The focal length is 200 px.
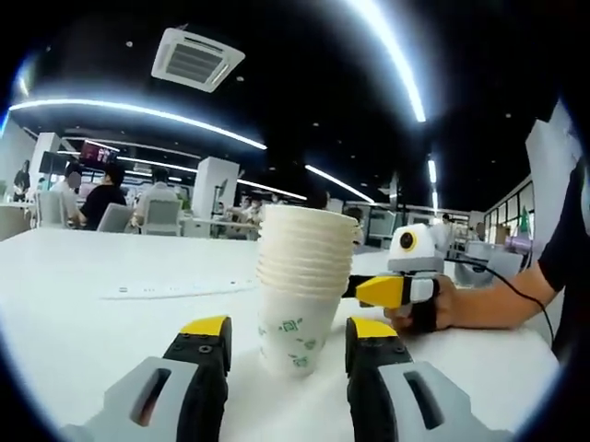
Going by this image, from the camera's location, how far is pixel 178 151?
4.77 meters

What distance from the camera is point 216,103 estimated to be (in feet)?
8.41

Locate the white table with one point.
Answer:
(83, 322)

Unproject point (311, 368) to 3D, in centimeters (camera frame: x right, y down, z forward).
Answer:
(1.6, 11.4, 13.2)

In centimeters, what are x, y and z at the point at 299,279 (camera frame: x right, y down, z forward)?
(0.4, 2.9, 11.5)

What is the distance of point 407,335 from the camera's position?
0.20m

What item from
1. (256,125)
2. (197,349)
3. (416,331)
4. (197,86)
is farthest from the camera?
(256,125)

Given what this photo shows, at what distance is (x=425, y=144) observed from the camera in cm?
275.0

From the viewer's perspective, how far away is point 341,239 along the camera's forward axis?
11.8cm

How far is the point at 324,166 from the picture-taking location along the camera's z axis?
4942 millimetres

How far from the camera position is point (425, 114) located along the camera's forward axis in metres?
1.91

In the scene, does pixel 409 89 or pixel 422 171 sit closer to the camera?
pixel 409 89

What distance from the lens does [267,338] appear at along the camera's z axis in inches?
4.96

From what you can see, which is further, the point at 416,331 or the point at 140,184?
the point at 140,184

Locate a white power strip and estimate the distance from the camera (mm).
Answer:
(171,290), 249 mm

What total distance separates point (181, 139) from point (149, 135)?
0.97 m

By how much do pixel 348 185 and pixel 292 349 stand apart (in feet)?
19.89

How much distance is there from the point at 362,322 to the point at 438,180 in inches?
226.34

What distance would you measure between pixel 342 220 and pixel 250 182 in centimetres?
572.8
